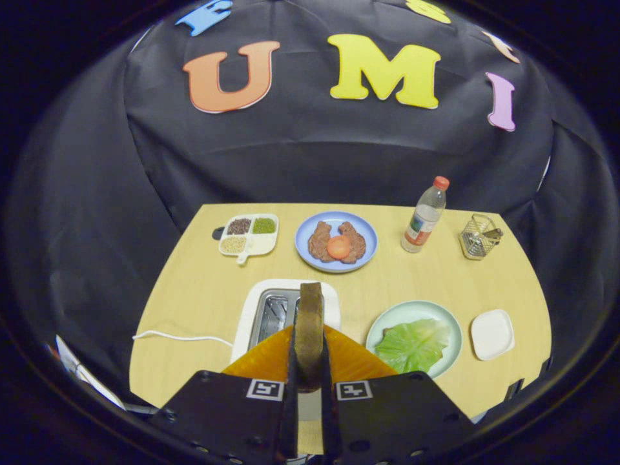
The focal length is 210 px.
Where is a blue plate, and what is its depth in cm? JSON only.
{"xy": [335, 218], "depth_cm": 57.9}
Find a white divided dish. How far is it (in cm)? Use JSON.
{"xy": [260, 243], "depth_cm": 51.6}
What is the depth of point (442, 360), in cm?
26.9
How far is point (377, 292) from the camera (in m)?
0.424
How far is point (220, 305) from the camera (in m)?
0.393
